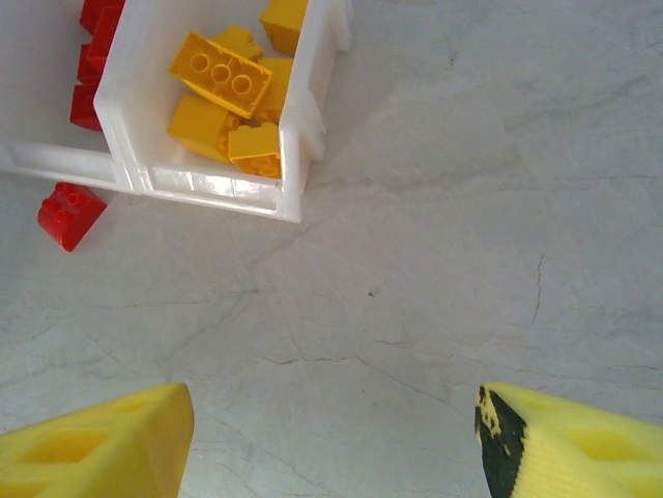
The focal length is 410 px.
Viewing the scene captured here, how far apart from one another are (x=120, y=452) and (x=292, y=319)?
8.51 inches

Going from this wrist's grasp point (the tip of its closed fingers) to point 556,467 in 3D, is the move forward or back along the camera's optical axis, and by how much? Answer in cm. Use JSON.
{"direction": "back", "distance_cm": 3.1}

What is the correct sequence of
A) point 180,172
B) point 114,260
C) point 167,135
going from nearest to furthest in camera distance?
point 180,172 < point 167,135 < point 114,260

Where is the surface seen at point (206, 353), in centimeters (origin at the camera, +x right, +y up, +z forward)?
(-8.5, -7.2, 28.6)

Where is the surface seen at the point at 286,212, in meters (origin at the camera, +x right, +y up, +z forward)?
(-0.025, 0.024, 0.258)

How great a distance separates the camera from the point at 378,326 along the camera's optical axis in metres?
0.27

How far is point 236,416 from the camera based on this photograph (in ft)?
0.90

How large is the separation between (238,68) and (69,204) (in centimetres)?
16.6

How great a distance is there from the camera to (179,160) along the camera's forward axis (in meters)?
0.31

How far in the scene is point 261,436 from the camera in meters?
0.27

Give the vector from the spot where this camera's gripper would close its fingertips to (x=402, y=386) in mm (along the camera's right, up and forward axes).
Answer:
(47, -51, 166)

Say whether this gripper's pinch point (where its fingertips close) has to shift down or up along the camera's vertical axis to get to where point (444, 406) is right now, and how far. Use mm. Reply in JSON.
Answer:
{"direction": "down", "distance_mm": 62}

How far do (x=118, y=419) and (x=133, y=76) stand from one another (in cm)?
23.5

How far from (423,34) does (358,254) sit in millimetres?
174

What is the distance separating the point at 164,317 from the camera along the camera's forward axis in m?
0.30

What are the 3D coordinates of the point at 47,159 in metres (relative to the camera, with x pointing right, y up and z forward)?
(-0.203, 0.066, 0.293)

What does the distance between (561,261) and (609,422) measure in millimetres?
212

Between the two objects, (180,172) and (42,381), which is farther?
(42,381)

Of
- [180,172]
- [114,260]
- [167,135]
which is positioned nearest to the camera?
[180,172]

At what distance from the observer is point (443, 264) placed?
26.8 centimetres

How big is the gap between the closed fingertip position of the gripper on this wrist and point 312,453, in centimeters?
19.3

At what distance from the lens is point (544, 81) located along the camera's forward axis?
0.28 m

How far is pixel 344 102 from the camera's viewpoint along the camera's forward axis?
304 millimetres

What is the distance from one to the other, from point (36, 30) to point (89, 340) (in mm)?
238

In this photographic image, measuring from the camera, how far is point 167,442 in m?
0.08

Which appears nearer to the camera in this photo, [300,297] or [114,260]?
[300,297]
